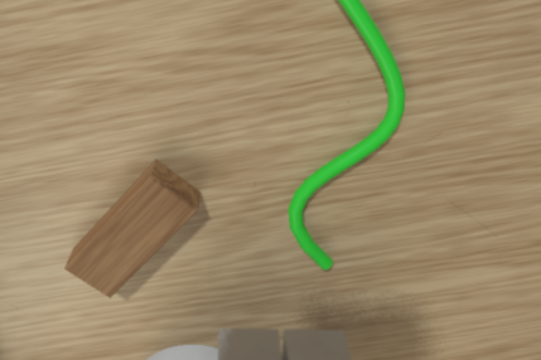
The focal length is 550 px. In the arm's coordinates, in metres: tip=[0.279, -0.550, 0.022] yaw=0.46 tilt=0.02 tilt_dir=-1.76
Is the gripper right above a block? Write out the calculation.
Block: pixel (134, 229)
Spot straight below the gripper: (252, 94)
Error right in the picture ≈ -0.042 m
Error up in the picture ≈ -0.048 m
Picture right, in the arm's axes = (cos(yaw), sin(yaw)) = (cos(0.46), sin(0.46)) = (0.896, 0.444)
Picture up, in the arm's axes = (-sin(yaw), cos(yaw)) = (-0.444, 0.896)
Move = error right × picture right + error up × picture up = -0.042 × (0.896, 0.444) + (-0.048) × (-0.444, 0.896) = (-0.016, -0.062) m
New position = tip + move = (0.279, -0.550) + (-0.016, -0.062) = (0.263, -0.612) m
Length of the move = √((-0.016)² + (-0.062)²) = 0.064 m
Lined up (within 0.02 m)? 0.064 ≥ 0.02, so no
